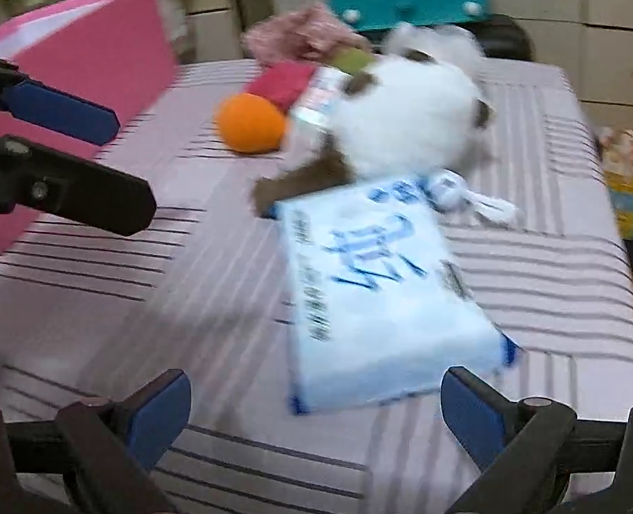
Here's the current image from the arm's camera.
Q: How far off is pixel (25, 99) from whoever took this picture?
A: around 19.5 cm
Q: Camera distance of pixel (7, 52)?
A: around 47.9 cm
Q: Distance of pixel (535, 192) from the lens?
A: around 26.8 cm
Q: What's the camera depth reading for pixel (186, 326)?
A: around 22.9 cm
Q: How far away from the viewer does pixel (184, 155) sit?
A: around 36.1 cm
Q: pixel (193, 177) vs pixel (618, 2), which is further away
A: pixel (618, 2)
